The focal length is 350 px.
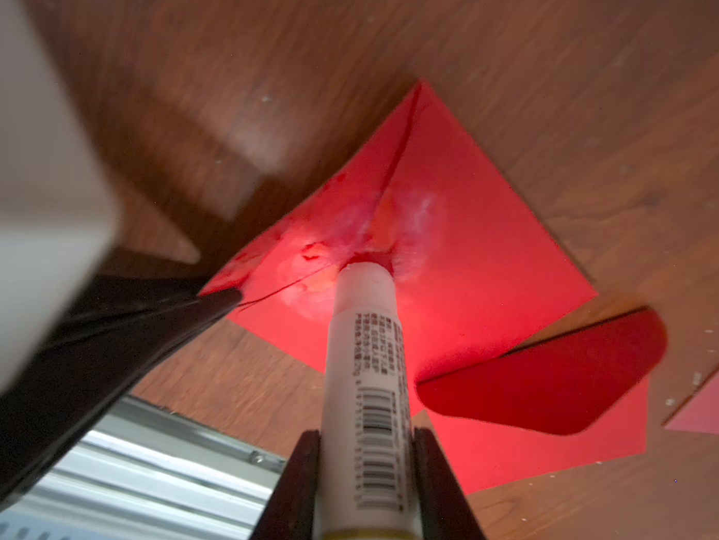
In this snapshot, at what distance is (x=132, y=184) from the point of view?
0.114 metres

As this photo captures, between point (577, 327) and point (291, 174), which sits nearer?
point (291, 174)

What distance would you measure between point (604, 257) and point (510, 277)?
3.9cm

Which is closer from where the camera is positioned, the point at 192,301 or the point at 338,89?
the point at 338,89

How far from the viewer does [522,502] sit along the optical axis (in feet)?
0.798

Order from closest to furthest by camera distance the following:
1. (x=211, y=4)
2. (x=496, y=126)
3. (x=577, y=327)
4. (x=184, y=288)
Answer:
(x=211, y=4), (x=496, y=126), (x=184, y=288), (x=577, y=327)

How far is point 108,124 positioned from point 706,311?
249 millimetres

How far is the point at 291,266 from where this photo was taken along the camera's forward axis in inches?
5.19

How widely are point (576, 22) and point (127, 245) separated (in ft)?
0.525

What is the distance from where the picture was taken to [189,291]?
0.432 feet

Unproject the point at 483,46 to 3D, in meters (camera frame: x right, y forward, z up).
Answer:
(0.037, 0.099, 0.062)

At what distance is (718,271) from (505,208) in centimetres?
10.6

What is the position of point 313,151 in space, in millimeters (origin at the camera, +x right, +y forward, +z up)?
(-15, 112, 36)

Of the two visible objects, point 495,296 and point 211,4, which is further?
point 495,296

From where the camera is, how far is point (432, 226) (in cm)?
12.8

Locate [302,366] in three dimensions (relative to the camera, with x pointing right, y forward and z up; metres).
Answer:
(-0.027, 0.166, -0.042)

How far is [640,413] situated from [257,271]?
21.7 cm

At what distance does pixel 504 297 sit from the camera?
14.7 centimetres

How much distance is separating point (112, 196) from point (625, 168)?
0.581ft

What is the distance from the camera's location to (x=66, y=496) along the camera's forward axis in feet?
0.678

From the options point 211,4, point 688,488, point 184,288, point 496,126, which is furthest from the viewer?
point 688,488

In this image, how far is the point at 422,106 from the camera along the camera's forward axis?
10.5 centimetres

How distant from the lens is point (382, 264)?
13.4 cm
